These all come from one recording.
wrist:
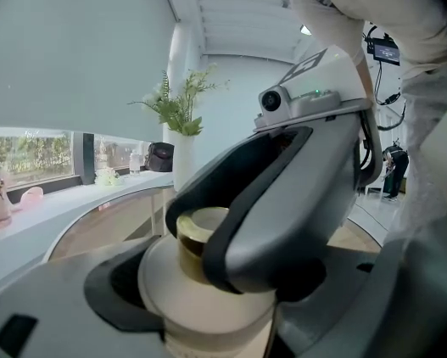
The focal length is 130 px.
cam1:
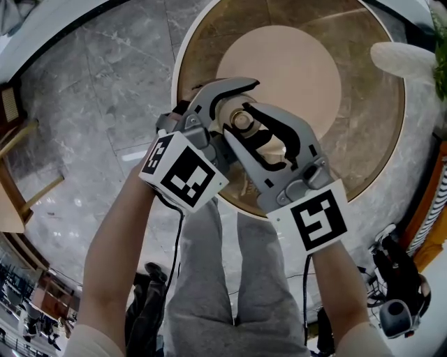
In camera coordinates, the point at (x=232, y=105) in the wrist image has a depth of 220.5 cm.
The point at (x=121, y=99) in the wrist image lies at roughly 61.0 cm from the camera.
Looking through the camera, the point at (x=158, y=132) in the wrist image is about 118.8 cm away.
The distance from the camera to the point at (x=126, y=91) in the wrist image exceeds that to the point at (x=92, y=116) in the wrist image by 20.7 cm.
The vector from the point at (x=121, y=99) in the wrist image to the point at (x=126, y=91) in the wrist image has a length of 8.5 cm.
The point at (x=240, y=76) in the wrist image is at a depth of 209.6 cm.
